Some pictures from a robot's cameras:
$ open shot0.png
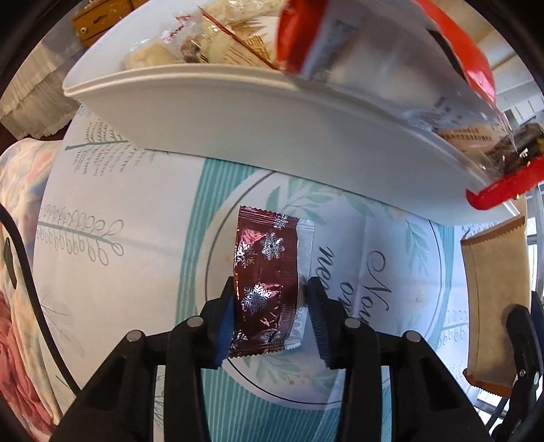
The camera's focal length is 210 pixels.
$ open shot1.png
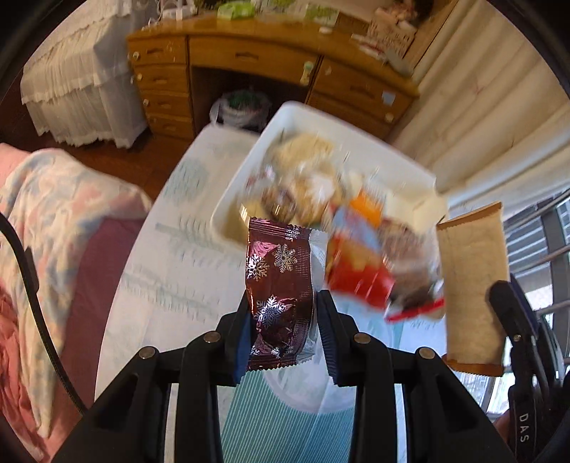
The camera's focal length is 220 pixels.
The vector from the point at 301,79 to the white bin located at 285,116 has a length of 46.7 centimeters.
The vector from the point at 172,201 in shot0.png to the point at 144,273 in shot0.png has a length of 4.6 centimeters.
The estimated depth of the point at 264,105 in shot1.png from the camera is 101.0 centimeters.
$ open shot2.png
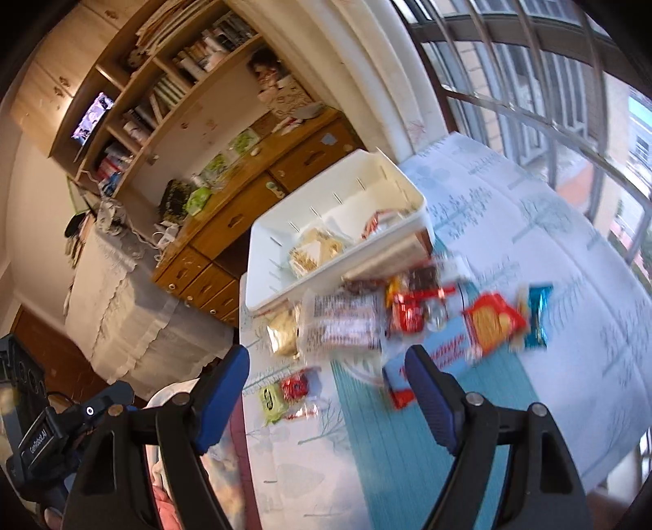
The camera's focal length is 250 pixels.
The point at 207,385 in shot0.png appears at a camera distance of 9.2 centimeters.
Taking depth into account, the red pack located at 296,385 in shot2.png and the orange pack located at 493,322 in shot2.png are 26.8 centimeters apart.
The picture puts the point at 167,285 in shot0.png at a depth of 10.6 centimeters.
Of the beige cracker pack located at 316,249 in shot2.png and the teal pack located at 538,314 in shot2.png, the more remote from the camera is the beige cracker pack.
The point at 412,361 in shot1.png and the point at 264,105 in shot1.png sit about 123.3 centimeters from each other.
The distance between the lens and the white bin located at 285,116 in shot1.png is 29.9 centimeters.
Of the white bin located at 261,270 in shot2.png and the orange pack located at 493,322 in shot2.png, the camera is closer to the orange pack.
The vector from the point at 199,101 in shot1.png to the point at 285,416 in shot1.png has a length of 114.6 centimeters.
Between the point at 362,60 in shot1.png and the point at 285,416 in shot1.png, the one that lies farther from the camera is the point at 362,60 in shot1.png.
